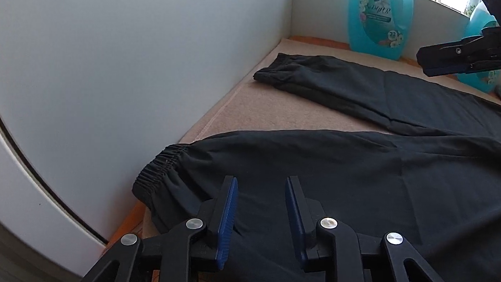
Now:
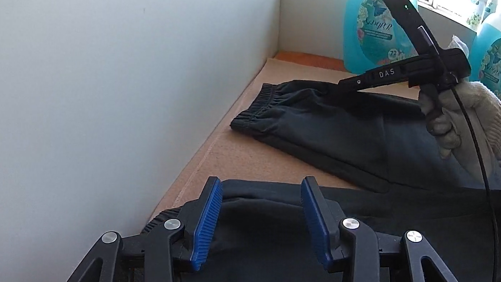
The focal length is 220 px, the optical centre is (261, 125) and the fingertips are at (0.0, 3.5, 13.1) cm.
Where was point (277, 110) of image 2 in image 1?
[293, 65]
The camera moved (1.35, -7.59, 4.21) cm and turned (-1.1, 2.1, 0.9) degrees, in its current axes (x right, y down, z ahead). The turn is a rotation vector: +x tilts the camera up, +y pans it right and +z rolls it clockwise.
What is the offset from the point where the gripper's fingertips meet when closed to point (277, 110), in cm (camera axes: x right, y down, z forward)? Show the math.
Match in image 1: (293, 65)
Lens distortion: small
Corrected for the turn = (293, 65) rotated by (1.1, -2.1, -0.9) degrees = (284, 60)
Shift in y = 60 − 110 = -50 px
Pixels from centre = 60 − 125 = -65 px
Depth = (focal length × move down − pixels from centre × move ahead) ÷ shift = (220 × (-7.59) − (-65) × 4.21) ÷ (-50) = (-1669.8 − (-273.65)) ÷ (-50) = -1396.15 ÷ (-50) = 27.9 cm
Right of the camera = (x − centre x) × depth ÷ focal length = (277 − 261) × 27.9 ÷ 220 = 2.0 cm
Down from the camera = (y − centre y) × depth ÷ focal length = (110 − 125) × 27.9 ÷ 220 = -1.9 cm
Offset = (right, down, depth) − fingertips = (2.0, -1.9, 27.9) − (0.0, 3.5, 13.1) = (2.0, -5.4, 14.8) cm
Between the fingers? no
